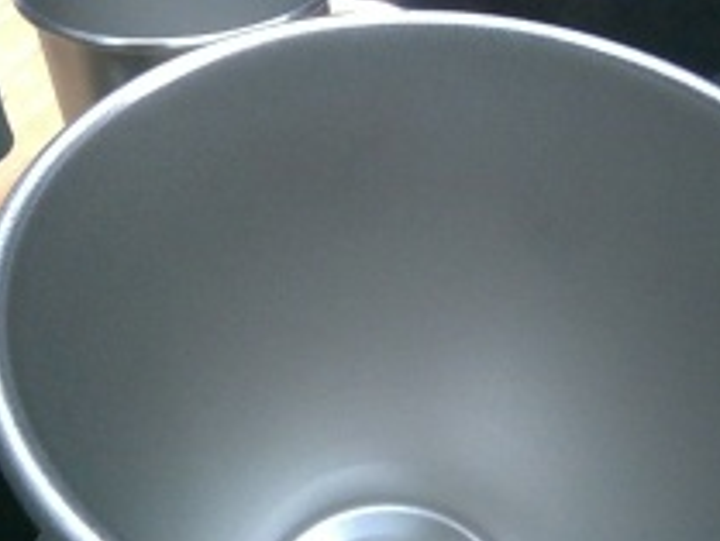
Of the pair the spot at pixel x=718, y=67 and the spot at pixel x=67, y=98, the one farther out is the spot at pixel x=718, y=67.
Measured from the camera, the farther of the spot at pixel x=39, y=87 and the spot at pixel x=704, y=46 is the spot at pixel x=704, y=46.
Taking depth into account, the spot at pixel x=704, y=46 and the spot at pixel x=67, y=98 are 103 centimetres apart.
